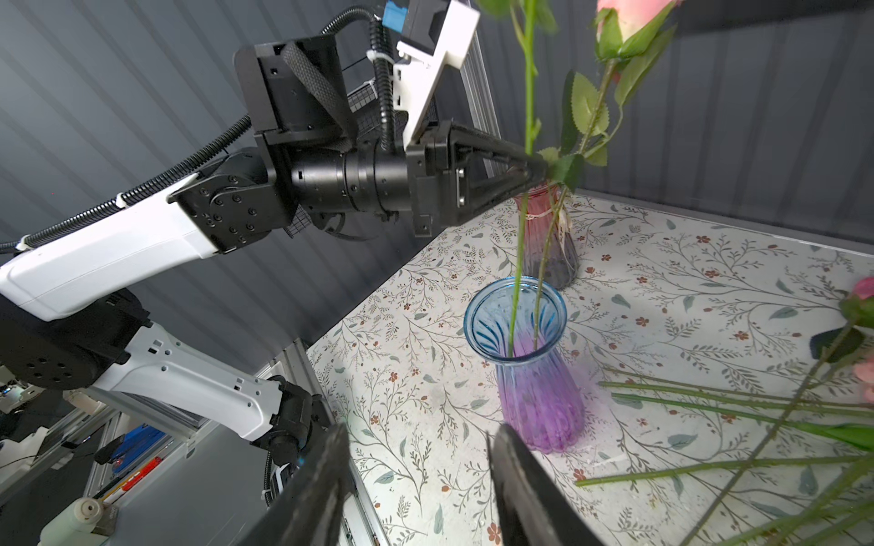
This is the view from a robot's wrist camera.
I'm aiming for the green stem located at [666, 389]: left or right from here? Right
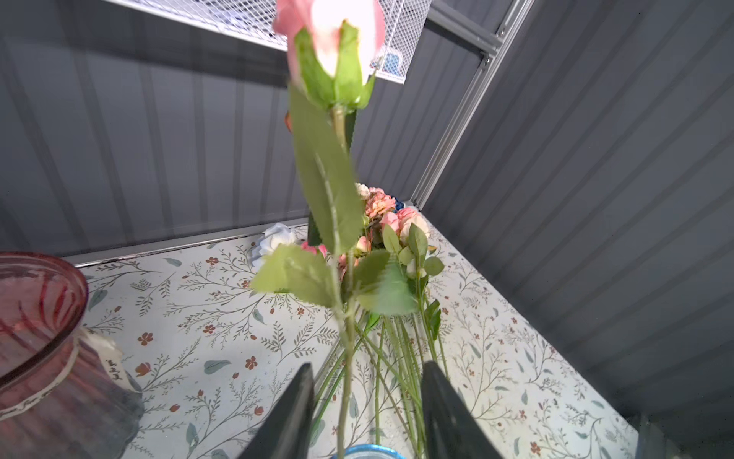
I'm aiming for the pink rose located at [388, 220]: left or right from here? Right
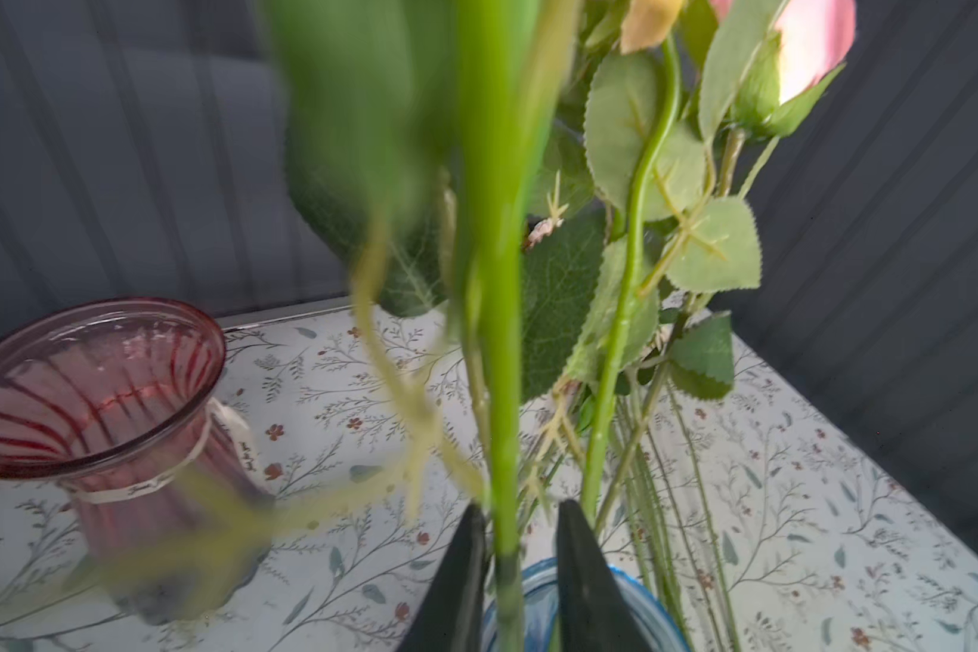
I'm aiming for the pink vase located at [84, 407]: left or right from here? Left
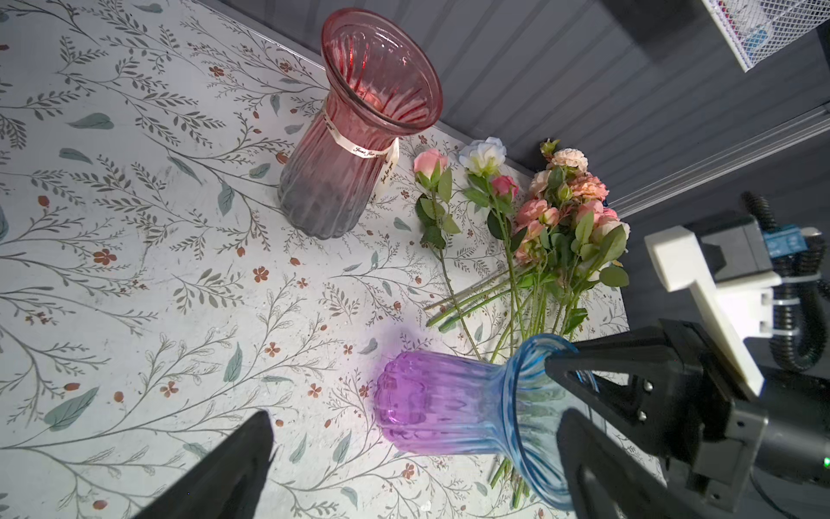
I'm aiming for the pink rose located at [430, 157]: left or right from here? Right
